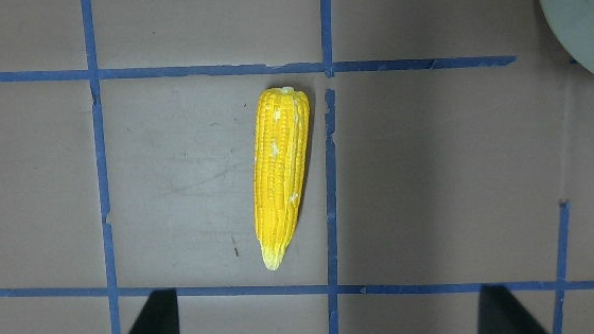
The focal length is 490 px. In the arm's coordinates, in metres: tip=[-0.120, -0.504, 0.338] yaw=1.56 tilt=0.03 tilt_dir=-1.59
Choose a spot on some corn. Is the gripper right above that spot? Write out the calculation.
Corn: at (281, 121)
Going straight down, the gripper lands at: (310, 141)
Error right in the image: about -0.026 m
Error up in the image: about 0.027 m
Image right, in the arm's axes = (cos(yaw), sin(yaw)) = (cos(1.56), sin(1.56)) = (0.011, 1.000)
Image up, in the arm's axes = (-sin(yaw), cos(yaw)) = (-1.000, 0.011)
Move = error right * image right + error up * image up = -0.026 * (0.011, 1.000) + 0.027 * (-1.000, 0.011) = (-0.027, -0.026) m
New position = tip + move = (-0.120, -0.504) + (-0.027, -0.026) = (-0.147, -0.530) m
Length of the move = sqrt((-0.027)^2 + (-0.026)^2) = 0.037 m
Lined up (within 0.02 m)? 0.037 >= 0.02, so no
